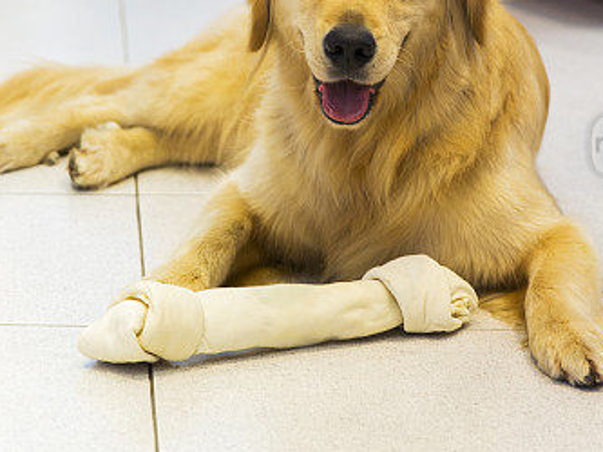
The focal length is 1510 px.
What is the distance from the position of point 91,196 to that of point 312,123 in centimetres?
58

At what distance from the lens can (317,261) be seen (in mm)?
2373

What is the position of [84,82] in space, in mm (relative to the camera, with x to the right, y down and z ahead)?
(-429, -284, 2953)

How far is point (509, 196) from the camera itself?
2290 mm

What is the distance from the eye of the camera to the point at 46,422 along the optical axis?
6.42 ft

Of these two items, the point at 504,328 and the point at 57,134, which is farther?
the point at 57,134

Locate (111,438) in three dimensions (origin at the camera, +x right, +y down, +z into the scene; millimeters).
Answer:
(-242, 270, 1926)

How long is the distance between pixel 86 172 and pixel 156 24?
0.98 metres

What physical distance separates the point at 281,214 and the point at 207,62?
1.82ft

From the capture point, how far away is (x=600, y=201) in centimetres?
272

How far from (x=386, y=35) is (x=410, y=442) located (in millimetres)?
554

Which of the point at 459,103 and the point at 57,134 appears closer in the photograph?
the point at 459,103

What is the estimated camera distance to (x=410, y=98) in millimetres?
2222

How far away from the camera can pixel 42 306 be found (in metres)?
2.27

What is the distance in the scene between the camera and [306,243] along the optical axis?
234 cm

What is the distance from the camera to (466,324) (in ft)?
7.41

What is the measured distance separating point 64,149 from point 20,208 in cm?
26

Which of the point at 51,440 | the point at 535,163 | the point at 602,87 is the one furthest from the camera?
the point at 602,87

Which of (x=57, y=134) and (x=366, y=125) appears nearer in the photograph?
(x=366, y=125)

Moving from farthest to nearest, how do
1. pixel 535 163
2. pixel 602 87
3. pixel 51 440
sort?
pixel 602 87 > pixel 535 163 > pixel 51 440

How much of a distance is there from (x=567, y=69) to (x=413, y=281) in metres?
1.32

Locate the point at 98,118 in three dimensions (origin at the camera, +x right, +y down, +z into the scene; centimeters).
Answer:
(-38, -20, 283)

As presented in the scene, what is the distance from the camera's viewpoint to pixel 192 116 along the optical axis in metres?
2.77
